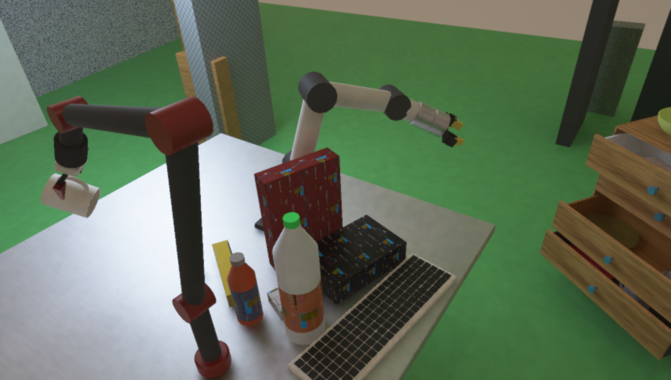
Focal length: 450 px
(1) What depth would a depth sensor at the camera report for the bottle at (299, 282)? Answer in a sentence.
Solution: The photo places the bottle at (299, 282) at a depth of 855 mm.
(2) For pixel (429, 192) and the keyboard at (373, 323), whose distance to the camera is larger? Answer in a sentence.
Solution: Between pixel (429, 192) and the keyboard at (373, 323), the greater distance from the camera belongs to pixel (429, 192).
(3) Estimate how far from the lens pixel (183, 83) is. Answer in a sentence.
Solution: The estimated depth of pixel (183, 83) from the camera is 2690 mm.
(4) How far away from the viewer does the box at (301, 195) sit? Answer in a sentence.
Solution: Relative to the camera, the box at (301, 195) sits at a depth of 1054 mm.
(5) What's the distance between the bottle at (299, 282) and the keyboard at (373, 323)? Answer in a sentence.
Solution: The bottle at (299, 282) and the keyboard at (373, 323) are 227 mm apart.
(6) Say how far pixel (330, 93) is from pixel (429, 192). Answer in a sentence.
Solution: Measured in 3D, the distance from pixel (330, 93) to pixel (429, 192) is 1500 mm.
